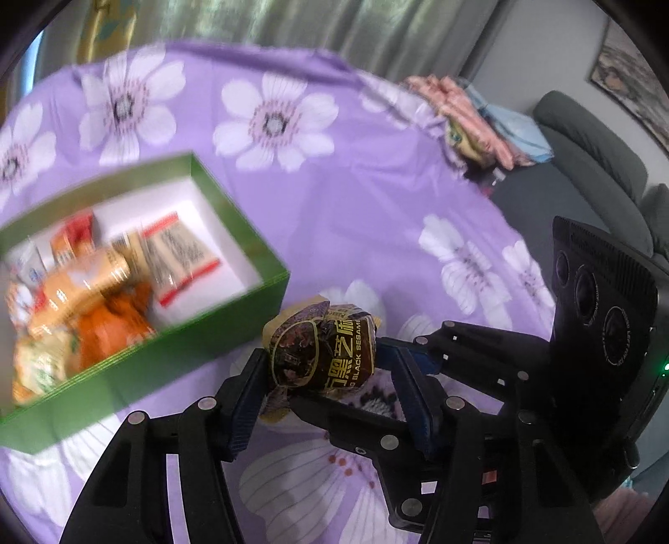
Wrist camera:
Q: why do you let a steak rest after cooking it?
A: resting helps the meat hold onto its juices, so less runs out when you cut it.
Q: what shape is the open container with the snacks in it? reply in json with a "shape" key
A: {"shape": "rectangular"}
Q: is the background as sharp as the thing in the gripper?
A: no, the background looks a bit softer than the wrapped item in the gripper.
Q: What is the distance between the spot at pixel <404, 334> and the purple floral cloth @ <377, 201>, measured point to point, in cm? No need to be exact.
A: Close to 24 centimetres.
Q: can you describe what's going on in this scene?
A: a black robotic gripper is holding a small dark wrapped snack with yellow lettering over a bed or table covered in a purple flowery cloth. an open green box with a white inside sits on the left with several other wrapped snacks in it. in the background there's a pile of folded or bunched fabric, a dark grey sofa and a curtain.
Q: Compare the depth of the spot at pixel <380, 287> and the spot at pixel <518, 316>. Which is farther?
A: I'd go with the spot at pixel <518, 316>.
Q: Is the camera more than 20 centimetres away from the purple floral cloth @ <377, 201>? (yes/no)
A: yes
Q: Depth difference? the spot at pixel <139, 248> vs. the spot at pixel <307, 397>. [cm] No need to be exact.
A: The gap is 8 centimetres.
